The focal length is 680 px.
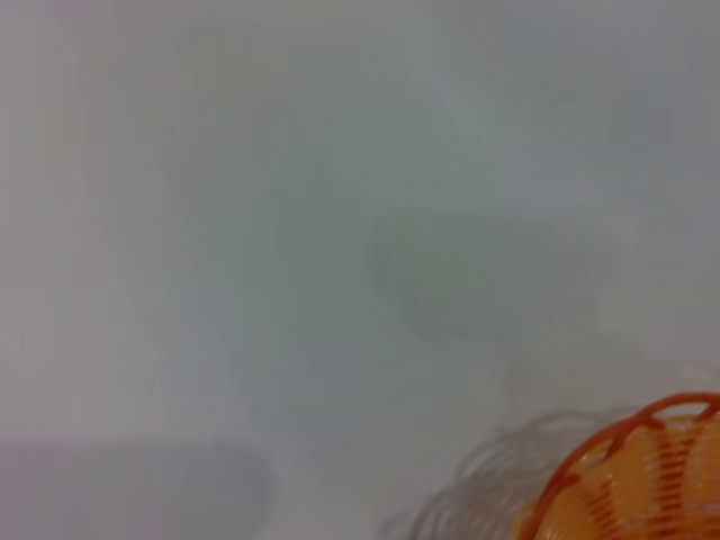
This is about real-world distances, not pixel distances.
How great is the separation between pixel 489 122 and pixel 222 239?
137 mm

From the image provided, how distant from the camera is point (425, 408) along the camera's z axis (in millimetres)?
231

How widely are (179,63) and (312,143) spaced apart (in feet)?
0.209

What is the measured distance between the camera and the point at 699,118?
0.347m

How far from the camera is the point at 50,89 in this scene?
26.2 cm

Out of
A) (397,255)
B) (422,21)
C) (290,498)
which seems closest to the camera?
(290,498)

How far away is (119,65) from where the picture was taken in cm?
27.5

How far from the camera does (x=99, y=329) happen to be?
222 millimetres

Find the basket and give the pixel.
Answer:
(641, 485)

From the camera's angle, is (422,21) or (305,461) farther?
(422,21)

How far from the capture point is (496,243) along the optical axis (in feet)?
0.899

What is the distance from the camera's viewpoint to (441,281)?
0.258m

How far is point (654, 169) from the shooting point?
320mm

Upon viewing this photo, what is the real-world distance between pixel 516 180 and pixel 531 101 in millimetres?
51

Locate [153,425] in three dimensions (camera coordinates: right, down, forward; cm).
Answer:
(-6.1, 4.7, 21.1)

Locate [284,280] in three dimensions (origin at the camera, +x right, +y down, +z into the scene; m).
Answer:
(-0.024, 0.003, 0.242)

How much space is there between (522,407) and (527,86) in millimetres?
163

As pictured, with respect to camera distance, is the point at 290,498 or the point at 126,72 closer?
the point at 290,498
